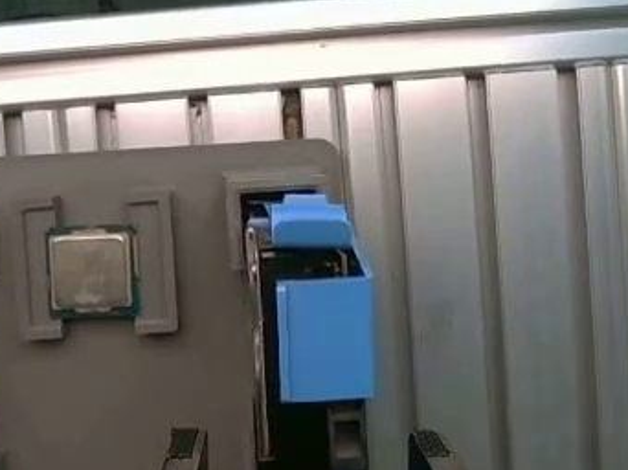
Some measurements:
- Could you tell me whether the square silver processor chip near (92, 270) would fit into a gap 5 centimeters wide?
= yes
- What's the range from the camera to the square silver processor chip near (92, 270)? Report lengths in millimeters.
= 293
